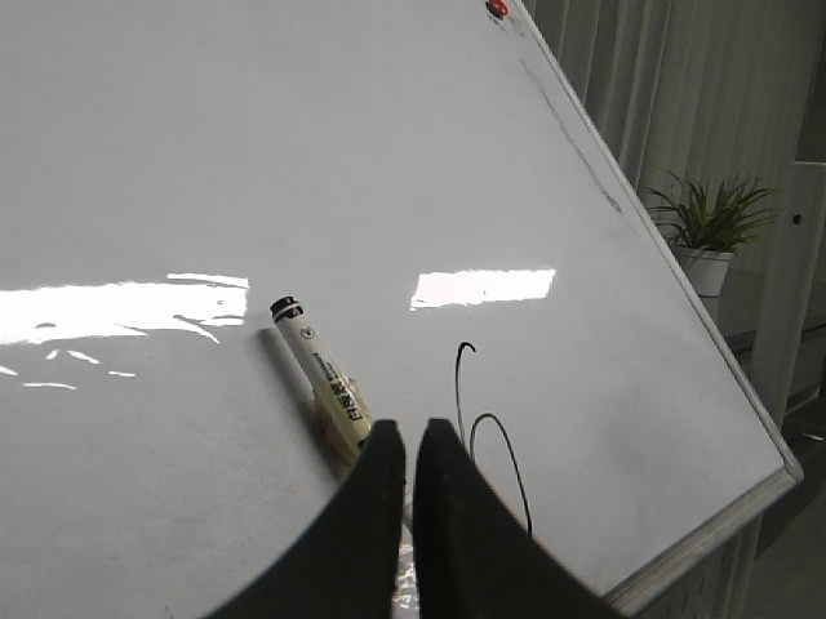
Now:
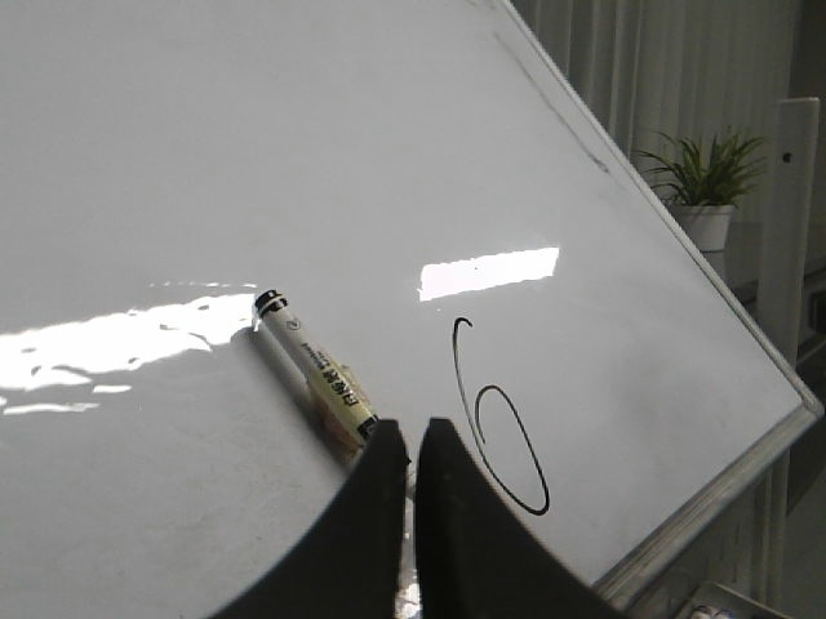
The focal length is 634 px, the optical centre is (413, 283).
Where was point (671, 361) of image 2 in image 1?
[662, 407]
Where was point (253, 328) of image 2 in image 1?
[266, 331]
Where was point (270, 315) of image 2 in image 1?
[285, 321]
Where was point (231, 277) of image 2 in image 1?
[249, 276]
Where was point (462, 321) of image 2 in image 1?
[466, 346]
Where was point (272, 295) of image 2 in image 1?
[289, 302]
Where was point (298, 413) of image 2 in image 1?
[301, 420]
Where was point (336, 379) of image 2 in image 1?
[342, 392]
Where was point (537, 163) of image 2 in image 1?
[554, 195]
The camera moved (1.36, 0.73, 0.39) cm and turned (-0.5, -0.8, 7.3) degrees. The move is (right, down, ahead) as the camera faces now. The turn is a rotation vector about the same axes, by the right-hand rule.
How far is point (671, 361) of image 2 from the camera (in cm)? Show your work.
In image 1: (662, 407)
Lens distortion: small
With the camera's turn undone = (662, 407) rotated by (0.5, 0.8, -7.3) degrees = (685, 369)
Shift in x = 685 − 671 = 14 px
Pixels from centre = 685 − 413 = 272 px
Depth = (focal length × move right − pixels from centre × move ahead) ÷ shift = (634 × 1.36 − 272 × 0.39) ÷ 14 = (862.24 − 106.08) ÷ 14 = 756.16 ÷ 14 = 54.0 cm
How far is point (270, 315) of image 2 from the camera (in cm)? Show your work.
In image 1: (285, 321)
Lens distortion: small
With the camera's turn undone = (285, 321) rotated by (0.5, 0.8, -7.3) degrees = (300, 331)
Shift in x = 300 − 270 = 30 px
Pixels from centre = 300 − 413 = -113 px
Depth = (focal length × move right − pixels from centre × move ahead) ÷ shift = (634 × 1.36 − (-113) × 0.39) ÷ 30 = (862.24 − (-44.07)) ÷ 30 = 906.31 ÷ 30 = 30.2 cm
